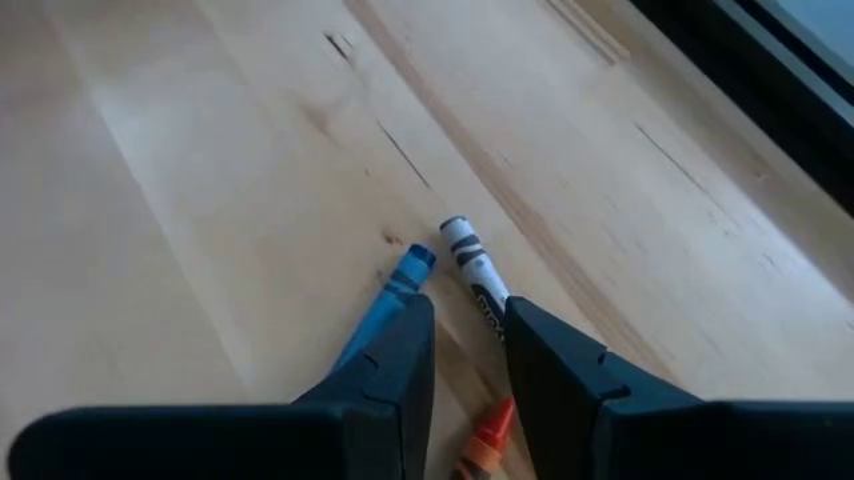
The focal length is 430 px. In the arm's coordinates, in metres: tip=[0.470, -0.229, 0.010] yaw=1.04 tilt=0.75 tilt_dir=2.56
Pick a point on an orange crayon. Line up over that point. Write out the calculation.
Orange crayon: at (483, 438)
Where the gripper would land: (470, 323)
Error right in the picture ≈ 0.002 m
Error up in the picture ≈ -0.029 m
Picture right, in the arm's axes = (cos(yaw), sin(yaw)) = (cos(1.04), sin(1.04)) = (0.506, 0.862)
Picture up, in the arm's axes = (-sin(yaw), cos(yaw)) = (-0.862, 0.506)
Move = error right · picture right + error up · picture up = 0.002 · (0.506, 0.862) + (-0.029) · (-0.862, 0.506) = (0.026, -0.013) m
Target = tip + move = (0.470, -0.229) + (0.026, -0.013) = (0.496, -0.242) m
Distance to move = √(0.026² + (-0.013)²) = 0.029 m
Lined up before moving (within 0.02 m)? 0.029 ≥ 0.02, so no
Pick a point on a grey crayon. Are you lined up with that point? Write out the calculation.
Grey crayon: at (473, 267)
Where the gripper would land: (470, 323)
Error right in the picture ≈ -0.001 m
Error up in the picture ≈ 0.015 m
Picture right, in the arm's axes = (cos(yaw), sin(yaw)) = (cos(1.04), sin(1.04)) = (0.506, 0.862)
Picture up, in the arm's axes = (-sin(yaw), cos(yaw)) = (-0.862, 0.506)
Move = error right · picture right + error up · picture up = -0.001 · (0.506, 0.862) + 0.015 · (-0.862, 0.506) = (-0.013, 0.007) m
Target = tip + move = (0.470, -0.229) + (-0.013, 0.007) = (0.457, -0.222) m
Distance to move = √((-0.013)² + 0.007²) = 0.015 m
Lined up (within 0.02 m)? 0.015 < 0.02, so yes
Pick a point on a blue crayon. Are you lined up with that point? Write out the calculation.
Blue crayon: at (394, 296)
Where the gripper would land: (470, 323)
Error right in the picture ≈ -0.021 m
Error up in the picture ≈ 0.006 m
Picture right, in the arm's axes = (cos(yaw), sin(yaw)) = (cos(1.04), sin(1.04)) = (0.506, 0.862)
Picture up, in the arm's axes = (-sin(yaw), cos(yaw)) = (-0.862, 0.506)
Move = error right · picture right + error up · picture up = -0.021 · (0.506, 0.862) + 0.006 · (-0.862, 0.506) = (-0.016, -0.015) m
Target = tip + move = (0.470, -0.229) + (-0.016, -0.015) = (0.454, -0.244) m
Distance to move = √((-0.016)² + (-0.015)²) = 0.022 m
Lined up (within 0.02 m)? 0.022 ≥ 0.02, so no
